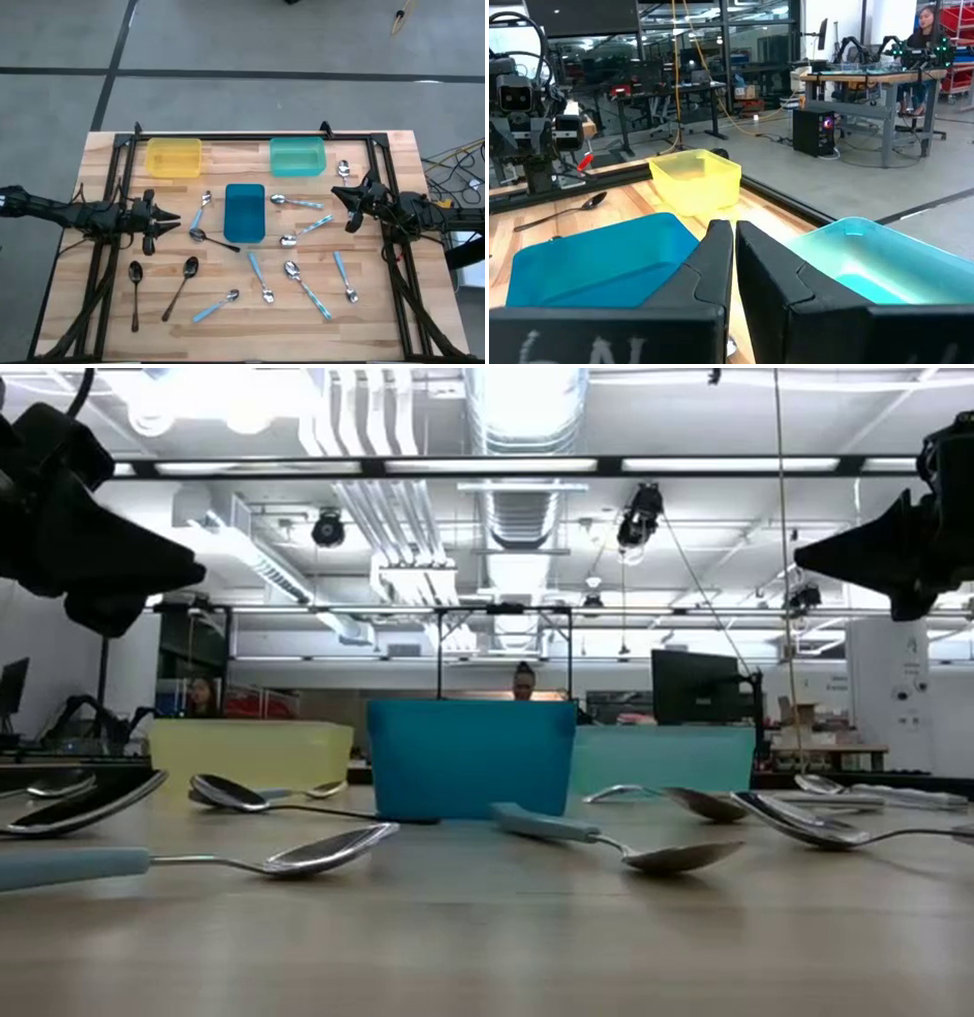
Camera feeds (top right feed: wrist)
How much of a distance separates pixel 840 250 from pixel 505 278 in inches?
16.53

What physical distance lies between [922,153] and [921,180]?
669mm

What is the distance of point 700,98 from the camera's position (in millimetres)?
5177

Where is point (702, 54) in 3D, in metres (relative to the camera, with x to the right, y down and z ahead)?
(-0.415, -1.803, 4.728)

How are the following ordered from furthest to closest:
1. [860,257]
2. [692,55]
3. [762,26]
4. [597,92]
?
[762,26], [692,55], [597,92], [860,257]

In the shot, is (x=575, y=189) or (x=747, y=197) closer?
(x=747, y=197)

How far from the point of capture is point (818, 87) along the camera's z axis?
402.9cm

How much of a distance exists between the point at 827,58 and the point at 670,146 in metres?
2.259

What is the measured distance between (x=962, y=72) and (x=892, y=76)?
3.259 meters

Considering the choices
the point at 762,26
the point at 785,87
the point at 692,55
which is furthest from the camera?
the point at 785,87

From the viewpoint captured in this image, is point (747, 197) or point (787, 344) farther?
point (747, 197)

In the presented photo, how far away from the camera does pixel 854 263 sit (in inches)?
15.24

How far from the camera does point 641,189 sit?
70.4 centimetres

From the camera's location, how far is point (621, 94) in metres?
4.033

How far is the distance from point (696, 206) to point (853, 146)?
3601 millimetres

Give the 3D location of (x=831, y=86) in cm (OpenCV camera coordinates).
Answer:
(114.4, -110.0, 395.4)

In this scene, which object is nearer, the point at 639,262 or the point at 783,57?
the point at 639,262

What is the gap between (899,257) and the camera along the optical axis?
0.354 meters

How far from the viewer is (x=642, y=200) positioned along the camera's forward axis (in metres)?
0.652

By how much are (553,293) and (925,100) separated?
3737 mm

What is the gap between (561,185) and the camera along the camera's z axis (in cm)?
68.7

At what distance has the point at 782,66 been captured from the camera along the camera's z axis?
5.372 m

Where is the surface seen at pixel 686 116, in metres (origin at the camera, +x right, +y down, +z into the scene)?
(-0.701, -1.025, 5.222)
